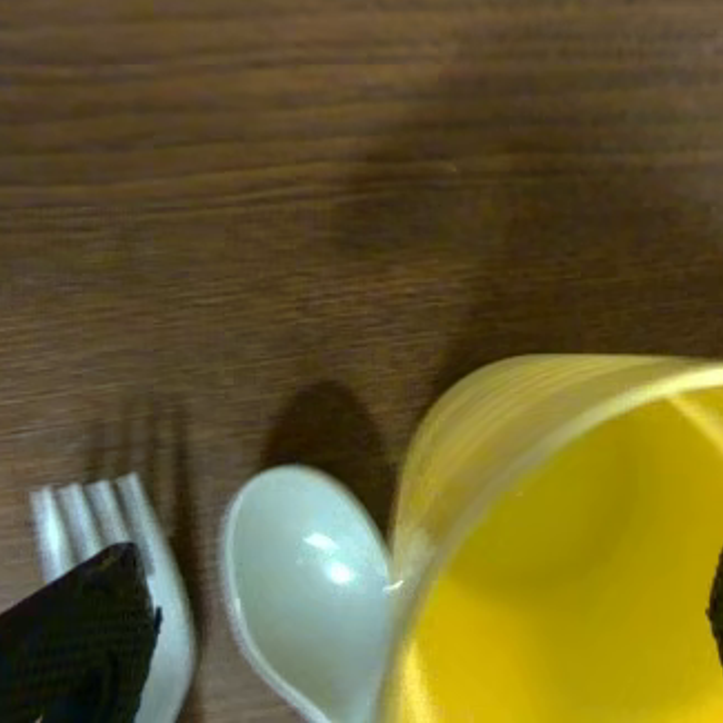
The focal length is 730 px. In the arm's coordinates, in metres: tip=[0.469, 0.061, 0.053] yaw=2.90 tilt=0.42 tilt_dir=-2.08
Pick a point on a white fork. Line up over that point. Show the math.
White fork: at (85, 521)
Going straight down, the gripper lands at: (403, 466)
Error right in the picture ~ -0.065 m
Error up in the picture ~ -0.010 m
Picture right, in the arm's axes = (cos(yaw), sin(yaw)) = (cos(2.90), sin(2.90)) = (-0.971, 0.239)
Picture up, in the arm's axes = (-sin(yaw), cos(yaw)) = (-0.239, -0.971)
Move = error right * picture right + error up * picture up = -0.065 * (-0.971, 0.239) + (-0.010) * (-0.239, -0.971) = (0.066, -0.006) m
Goal = tip + move = (0.469, 0.061) + (0.066, -0.006) = (0.535, 0.055) m
Length of the move = sqrt(0.066**2 + (-0.006)**2) = 0.066 m
Lined up to begin with (within 0.02 m)? 0.066 >= 0.02, so no
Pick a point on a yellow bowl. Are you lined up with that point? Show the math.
Yellow bowl: at (599, 463)
Going straight down, the gripper lands at: (403, 466)
Error right in the picture ~ 0.042 m
Error up in the picture ~ 0.001 m
Picture right, in the arm's axes = (cos(yaw), sin(yaw)) = (cos(2.90), sin(2.90)) = (-0.971, 0.239)
Picture up, in the arm's axes = (-sin(yaw), cos(yaw)) = (-0.239, -0.971)
Move = error right * picture right + error up * picture up = 0.042 * (-0.971, 0.239) + 0.001 * (-0.239, -0.971) = (-0.041, 0.009) m
Goal = tip + move = (0.469, 0.061) + (-0.041, 0.009) = (0.428, 0.070) m
Length of the move = sqrt((-0.041)**2 + 0.009**2) = 0.042 m
Lined up (within 0.02 m)? 0.042 >= 0.02, so no
